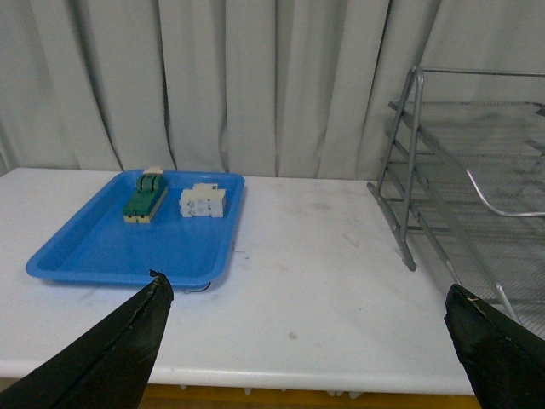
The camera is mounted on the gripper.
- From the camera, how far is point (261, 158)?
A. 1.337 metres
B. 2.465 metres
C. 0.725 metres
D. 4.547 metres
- C
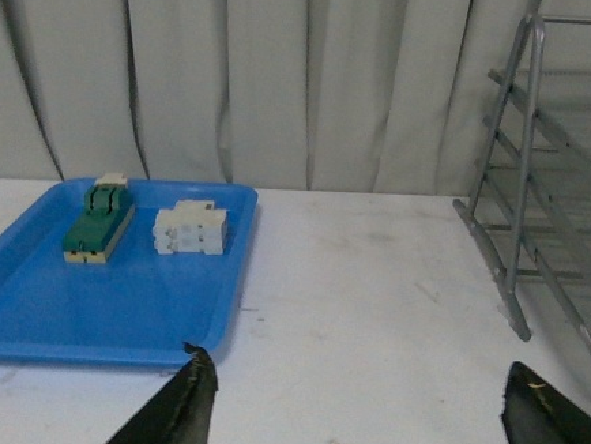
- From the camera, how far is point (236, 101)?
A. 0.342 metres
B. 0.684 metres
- B
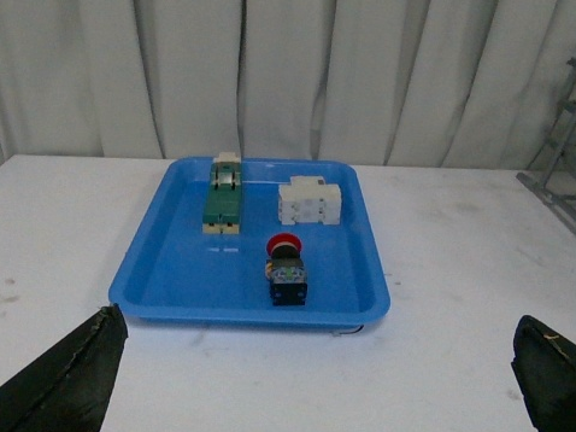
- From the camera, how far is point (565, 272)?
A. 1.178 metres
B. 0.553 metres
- B
